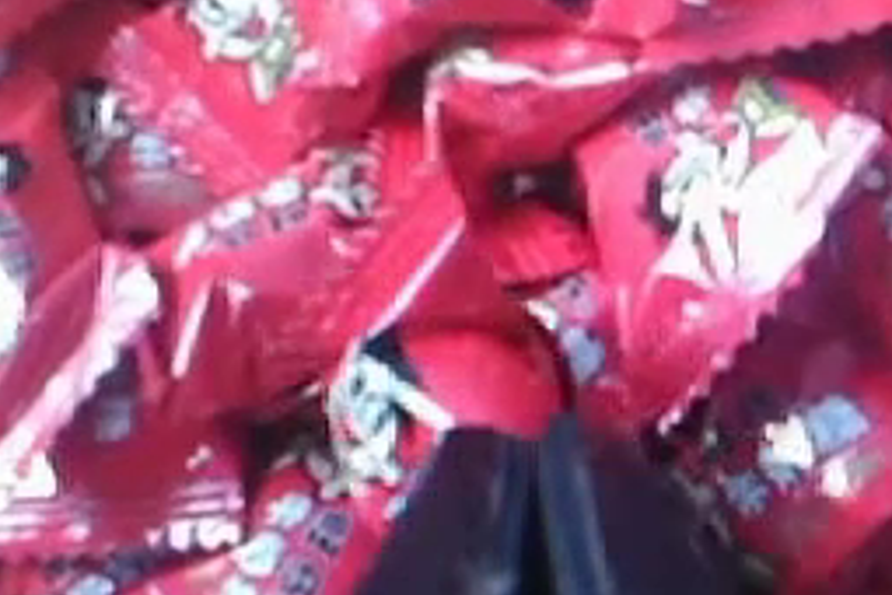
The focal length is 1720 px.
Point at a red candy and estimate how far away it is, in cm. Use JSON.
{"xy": [715, 187], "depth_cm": 14.2}
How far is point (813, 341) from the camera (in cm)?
13.7
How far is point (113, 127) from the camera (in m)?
0.18
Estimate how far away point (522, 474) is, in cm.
10.6
